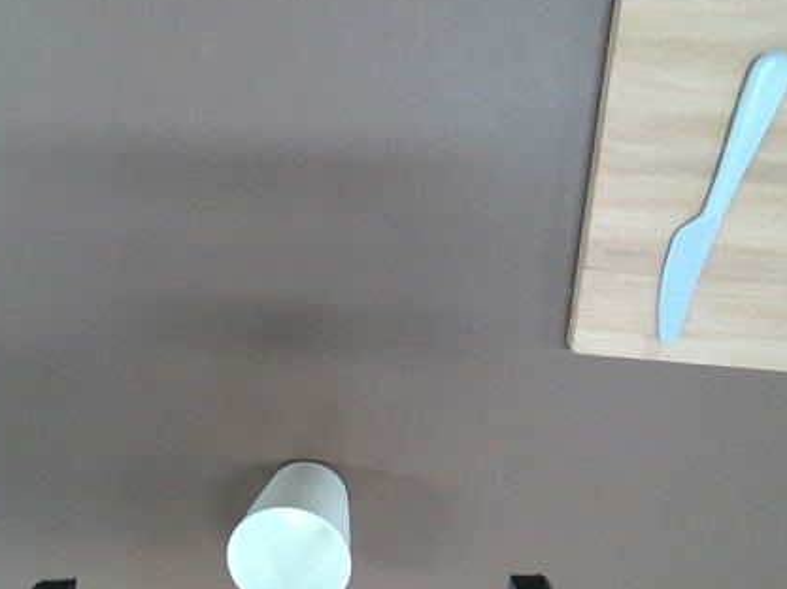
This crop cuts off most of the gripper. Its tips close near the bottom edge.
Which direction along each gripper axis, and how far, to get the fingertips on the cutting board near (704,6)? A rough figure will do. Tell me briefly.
Approximately 21 cm right, 21 cm up and 26 cm forward.
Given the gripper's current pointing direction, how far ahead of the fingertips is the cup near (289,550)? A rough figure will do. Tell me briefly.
28 cm along the approach axis.
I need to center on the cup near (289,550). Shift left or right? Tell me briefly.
I'm going with left.
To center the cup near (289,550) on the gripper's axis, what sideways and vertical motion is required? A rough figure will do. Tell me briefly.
Shift 2 cm left and 11 cm down.
